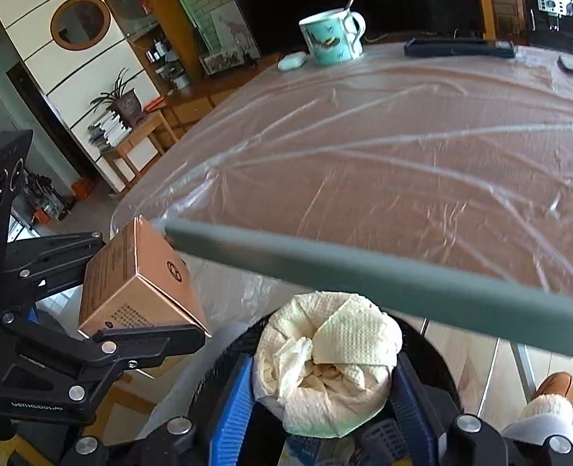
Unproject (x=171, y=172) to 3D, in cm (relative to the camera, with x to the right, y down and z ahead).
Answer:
(-14.5, -7.9, 38.6)

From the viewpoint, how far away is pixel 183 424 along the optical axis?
70 mm

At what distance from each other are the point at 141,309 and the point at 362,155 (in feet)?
0.645

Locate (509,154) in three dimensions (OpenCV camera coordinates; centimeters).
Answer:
(15.9, -6.5, 19.2)

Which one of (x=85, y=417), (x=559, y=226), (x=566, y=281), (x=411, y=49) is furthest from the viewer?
(x=411, y=49)

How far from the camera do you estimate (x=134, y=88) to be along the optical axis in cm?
238.7

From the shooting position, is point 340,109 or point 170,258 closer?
point 170,258

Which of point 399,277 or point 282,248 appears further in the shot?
point 282,248

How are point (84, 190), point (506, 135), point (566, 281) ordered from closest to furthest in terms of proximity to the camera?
point (566, 281) → point (506, 135) → point (84, 190)

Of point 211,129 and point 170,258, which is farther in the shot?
point 211,129

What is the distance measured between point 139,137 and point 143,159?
0.310 meters

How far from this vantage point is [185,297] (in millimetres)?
150

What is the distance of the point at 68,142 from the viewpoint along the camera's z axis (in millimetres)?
2702

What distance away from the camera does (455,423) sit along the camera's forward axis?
0.063 meters

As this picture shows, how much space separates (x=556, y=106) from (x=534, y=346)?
0.812 ft

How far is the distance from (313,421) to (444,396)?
43 millimetres

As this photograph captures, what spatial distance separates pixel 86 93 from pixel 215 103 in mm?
1193

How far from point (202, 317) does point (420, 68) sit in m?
0.378

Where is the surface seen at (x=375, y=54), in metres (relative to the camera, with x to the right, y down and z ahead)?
(0.127, -0.285, 0.438)

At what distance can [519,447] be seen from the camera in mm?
53

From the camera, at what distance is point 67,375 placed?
0.106m

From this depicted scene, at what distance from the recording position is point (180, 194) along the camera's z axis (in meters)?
0.329

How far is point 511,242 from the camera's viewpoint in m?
0.147
